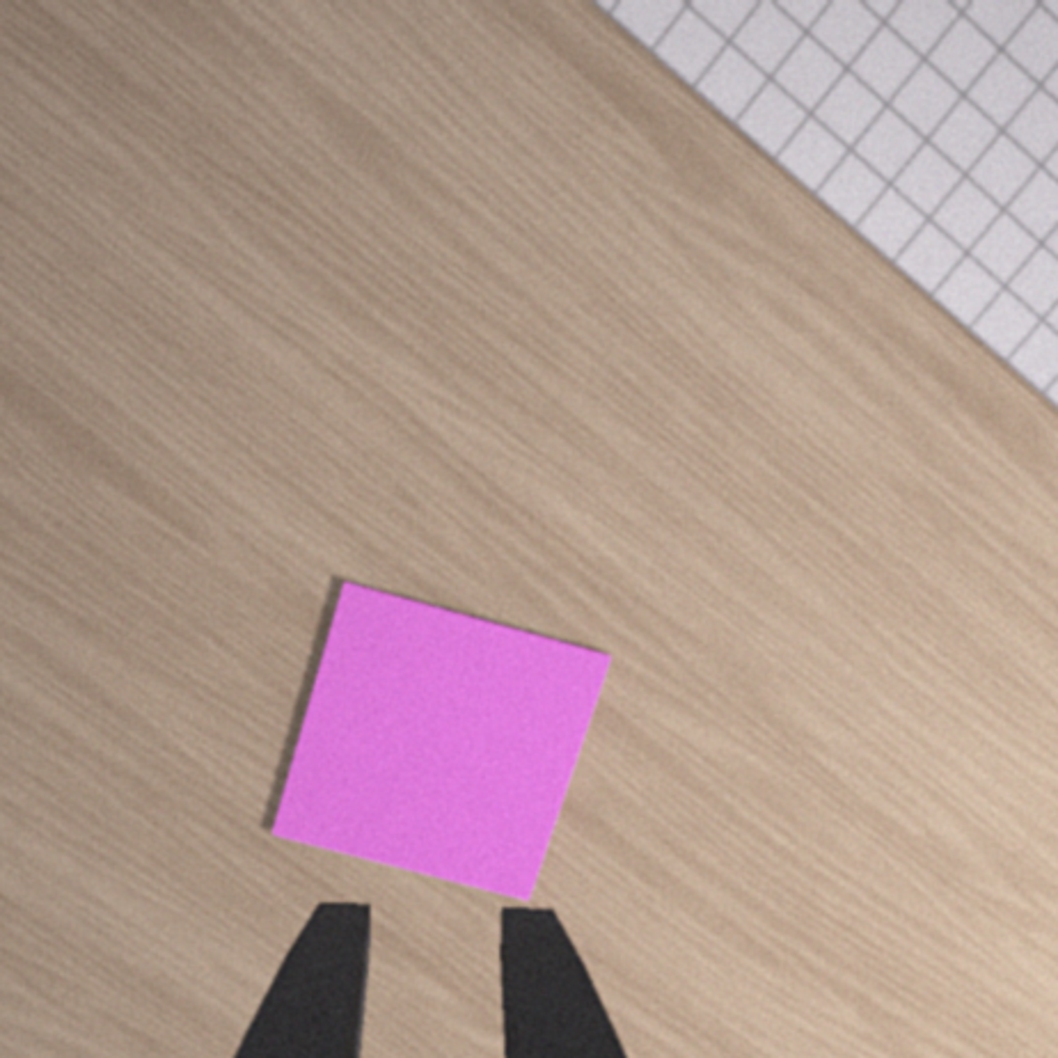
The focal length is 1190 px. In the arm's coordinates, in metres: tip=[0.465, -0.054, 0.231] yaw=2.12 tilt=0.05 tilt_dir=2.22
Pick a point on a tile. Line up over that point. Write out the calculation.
Tile: pixel (438, 740)
Where the gripper would land: (411, 575)
Gap right in the picture ≈ 0.007 m
Gap up in the picture ≈ -0.044 m
Picture right, in the arm's axes = (cos(yaw), sin(yaw)) = (cos(2.12), sin(2.12)) = (-0.522, 0.853)
Picture up, in the arm's axes = (-sin(yaw), cos(yaw)) = (-0.853, -0.522)
Move = gap right · picture right + gap up · picture up = 0.007 · (-0.522, 0.853) + (-0.044) · (-0.853, -0.522) = (0.034, 0.029) m
Target = tip + move = (0.465, -0.054) + (0.034, 0.029) = (0.499, -0.025) m
Distance to move = √(0.034² + 0.029²) = 0.045 m
Lined up already (within 0.02 m)? 0.045 ≥ 0.02, so no
